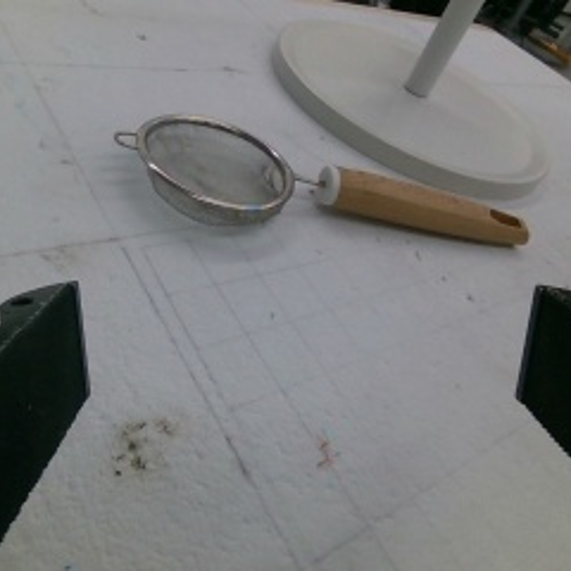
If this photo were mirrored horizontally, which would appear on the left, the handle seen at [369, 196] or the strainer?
The handle
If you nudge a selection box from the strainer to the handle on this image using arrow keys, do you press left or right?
Right
